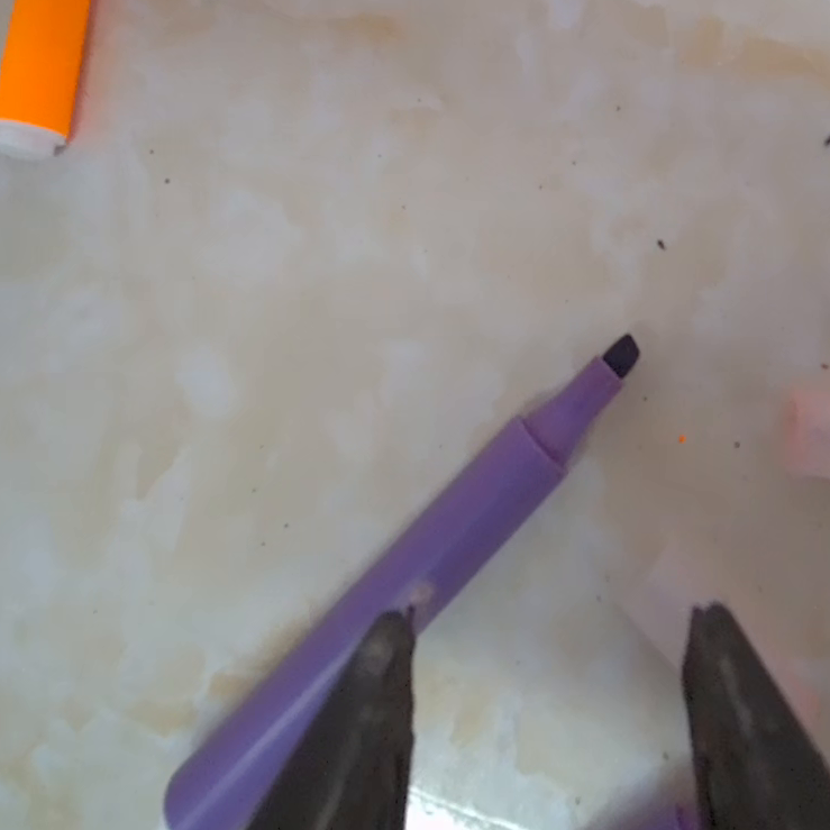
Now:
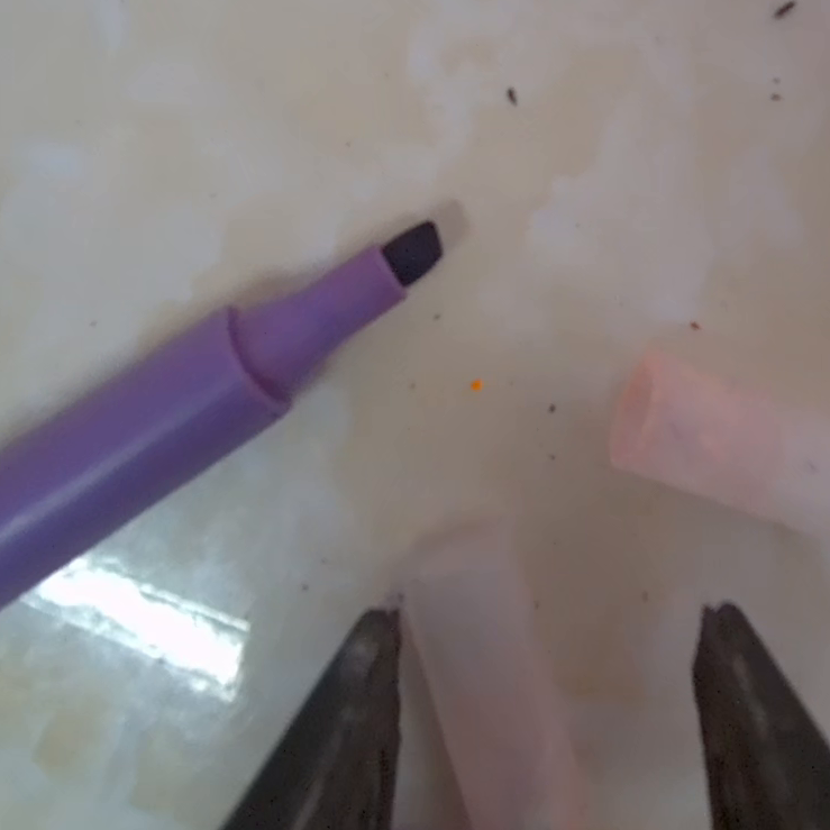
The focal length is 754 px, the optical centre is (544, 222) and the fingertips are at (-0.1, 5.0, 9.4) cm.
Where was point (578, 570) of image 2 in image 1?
[784, 559]
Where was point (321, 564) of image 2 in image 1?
[605, 580]
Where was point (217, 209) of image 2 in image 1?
[497, 359]
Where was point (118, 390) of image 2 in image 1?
[464, 478]
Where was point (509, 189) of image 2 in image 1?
[674, 303]
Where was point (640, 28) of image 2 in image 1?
[735, 179]
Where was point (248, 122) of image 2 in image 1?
[506, 302]
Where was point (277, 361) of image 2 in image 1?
[555, 436]
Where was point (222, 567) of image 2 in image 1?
[542, 592]
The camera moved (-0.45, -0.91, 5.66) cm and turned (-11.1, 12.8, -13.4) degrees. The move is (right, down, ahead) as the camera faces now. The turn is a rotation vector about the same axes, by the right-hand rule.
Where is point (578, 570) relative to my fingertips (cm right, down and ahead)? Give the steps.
Match in image 1: (784, 559)
Lens distortion: small
Corrected for the turn = (784, 559) rotated by (11.1, -12.8, 13.4) degrees = (540, 411)
Parallax in y = 411 - 570 = -159 px
Pixels from centre = 411 - 222 = 189 px
Depth = (focal length * move down - pixels from centre * move ahead) / parallax = (754 * (-0.91) - 189 * 5.66) / (-159) = (-686.14 - 1069.74) / (-159) = -1755.88 / (-159) = 11.0 cm
Right of the camera ≈ 0.5 cm
Down from the camera ≈ 4.8 cm
From the fingertips = (right, down, depth) - fingertips = (0.5, 4.8, 11.0) - (-0.1, 5.0, 9.4) = (0.6, -0.2, 1.6) cm
Between the fingers? no
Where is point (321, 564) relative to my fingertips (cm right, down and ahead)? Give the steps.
Match in image 1: (605, 580)
Lens distortion: small
Corrected for the turn = (605, 580) rotated by (11.1, -12.8, 13.4) degrees = (374, 404)
Parallax in y = 404 - 564 = -160 px
Pixels from centre = 404 - 222 = 182 px
Depth = (focal length * move down - pixels from centre * move ahead) / parallax = (754 * (-0.91) - 182 * 5.66) / (-160) = (-686.14 - 1030.12) / (-160) = -1716.26 / (-160) = 10.7 cm
Right of the camera ≈ -3.2 cm
Down from the camera ≈ 4.6 cm
From the fingertips = (right, down, depth) - fingertips = (-3.2, 4.6, 10.7) - (-0.1, 5.0, 9.4) = (-3.1, -0.4, 1.3) cm
Between the fingers? maybe
